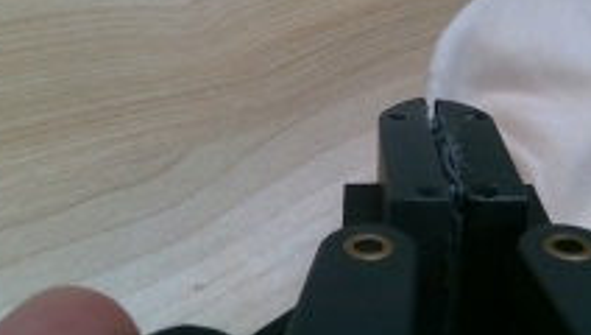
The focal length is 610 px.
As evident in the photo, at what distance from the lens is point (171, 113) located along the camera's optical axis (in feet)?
0.563

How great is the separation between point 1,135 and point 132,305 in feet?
0.184

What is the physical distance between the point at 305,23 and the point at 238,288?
8.6 centimetres

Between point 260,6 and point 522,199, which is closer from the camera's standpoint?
point 522,199

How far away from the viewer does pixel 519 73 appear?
0.111m

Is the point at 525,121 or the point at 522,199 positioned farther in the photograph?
the point at 525,121

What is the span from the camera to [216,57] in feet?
0.596

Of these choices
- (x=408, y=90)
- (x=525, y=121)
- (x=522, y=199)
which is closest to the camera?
(x=522, y=199)

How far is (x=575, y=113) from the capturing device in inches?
4.32

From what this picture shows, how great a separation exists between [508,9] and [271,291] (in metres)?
0.087

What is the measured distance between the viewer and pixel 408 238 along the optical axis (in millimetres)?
75

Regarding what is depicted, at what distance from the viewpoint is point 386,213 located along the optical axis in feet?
0.271

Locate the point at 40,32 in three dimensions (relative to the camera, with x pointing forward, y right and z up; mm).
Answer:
(178, -71, 38)

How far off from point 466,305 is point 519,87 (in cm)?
4.8

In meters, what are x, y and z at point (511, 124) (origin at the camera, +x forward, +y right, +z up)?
(0.107, 0.040, 0.008)

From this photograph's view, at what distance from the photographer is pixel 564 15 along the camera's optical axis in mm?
121

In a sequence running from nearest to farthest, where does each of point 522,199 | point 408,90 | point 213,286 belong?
point 522,199 < point 213,286 < point 408,90

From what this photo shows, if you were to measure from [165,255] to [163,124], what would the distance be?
37 millimetres

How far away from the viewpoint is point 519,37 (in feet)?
0.372

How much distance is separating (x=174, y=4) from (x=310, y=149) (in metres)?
0.063

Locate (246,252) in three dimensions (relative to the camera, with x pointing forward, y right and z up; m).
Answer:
(0.157, -0.012, -0.021)

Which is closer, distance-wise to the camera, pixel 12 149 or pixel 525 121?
pixel 525 121

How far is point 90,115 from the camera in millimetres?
168
